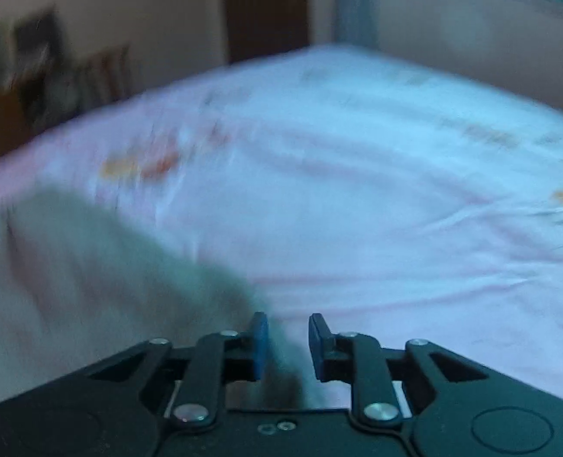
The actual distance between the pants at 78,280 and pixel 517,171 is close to 56.6 centimeters.
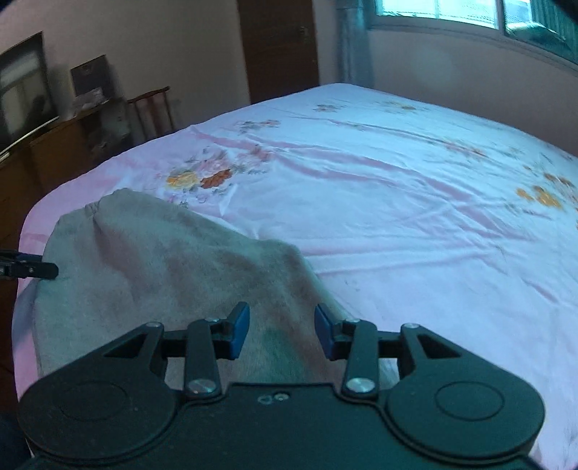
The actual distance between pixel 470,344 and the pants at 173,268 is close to 28.1 centimeters.
